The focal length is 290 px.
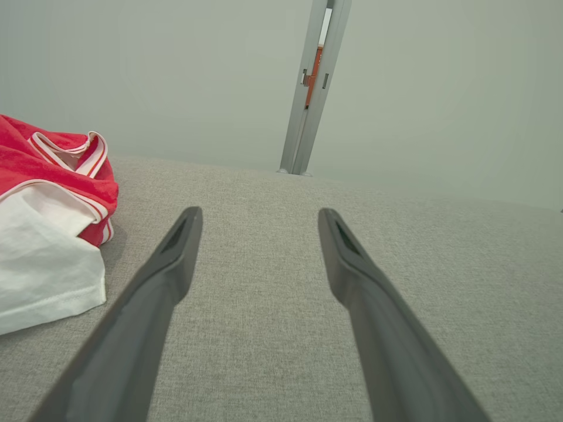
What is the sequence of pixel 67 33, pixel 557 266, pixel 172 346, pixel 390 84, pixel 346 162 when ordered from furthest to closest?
pixel 346 162
pixel 390 84
pixel 67 33
pixel 557 266
pixel 172 346

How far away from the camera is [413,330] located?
0.214 ft

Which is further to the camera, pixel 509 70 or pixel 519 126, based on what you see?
pixel 519 126

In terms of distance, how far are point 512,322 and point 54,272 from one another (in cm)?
38.3

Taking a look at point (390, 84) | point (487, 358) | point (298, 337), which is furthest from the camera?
point (390, 84)

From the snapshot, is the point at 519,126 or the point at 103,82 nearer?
the point at 103,82

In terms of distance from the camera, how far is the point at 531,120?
0.82 meters

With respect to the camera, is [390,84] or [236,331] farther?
[390,84]

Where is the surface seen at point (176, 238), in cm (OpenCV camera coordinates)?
(-3.3, 0.9, 8.8)

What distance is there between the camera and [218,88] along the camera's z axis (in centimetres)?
66.5

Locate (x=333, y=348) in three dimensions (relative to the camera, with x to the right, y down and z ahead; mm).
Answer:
(38, 102, 220)

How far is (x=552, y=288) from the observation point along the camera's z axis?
1.117ft

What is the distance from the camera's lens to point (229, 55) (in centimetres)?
63.2

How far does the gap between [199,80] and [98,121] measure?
28.0 cm

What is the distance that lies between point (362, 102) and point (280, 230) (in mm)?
544

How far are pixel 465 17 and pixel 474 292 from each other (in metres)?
0.67

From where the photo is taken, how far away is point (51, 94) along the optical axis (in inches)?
24.06

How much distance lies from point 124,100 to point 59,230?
601 mm

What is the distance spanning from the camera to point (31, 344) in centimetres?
17.0

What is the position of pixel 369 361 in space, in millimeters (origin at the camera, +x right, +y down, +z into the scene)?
(20, 35, 69)

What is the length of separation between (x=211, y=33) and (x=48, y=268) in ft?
2.00

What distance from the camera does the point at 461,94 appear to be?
0.76 m

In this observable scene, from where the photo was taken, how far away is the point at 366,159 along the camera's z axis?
82.3cm
